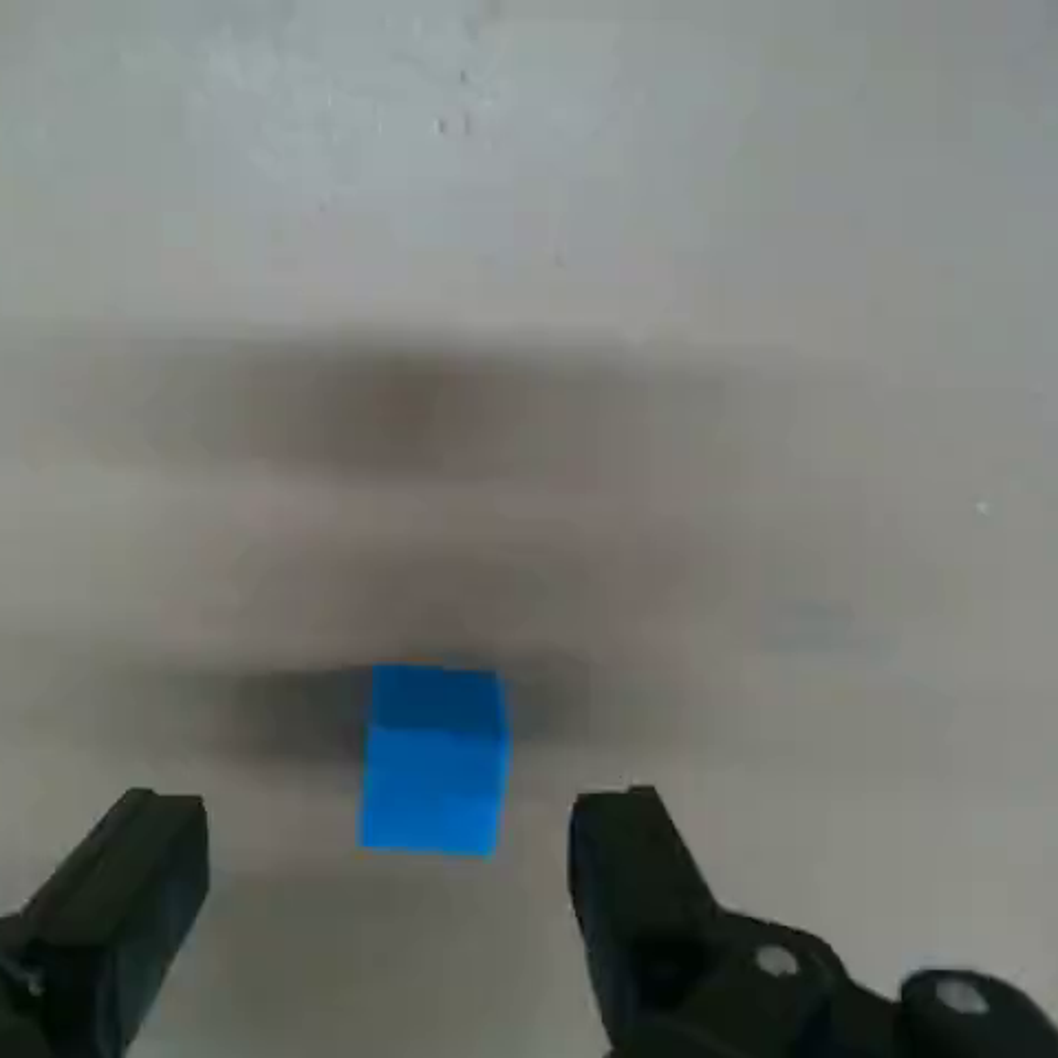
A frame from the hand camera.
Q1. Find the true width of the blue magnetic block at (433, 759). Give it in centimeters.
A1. About 3.5 centimeters.

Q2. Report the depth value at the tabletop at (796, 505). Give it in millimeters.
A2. About 231 millimeters.

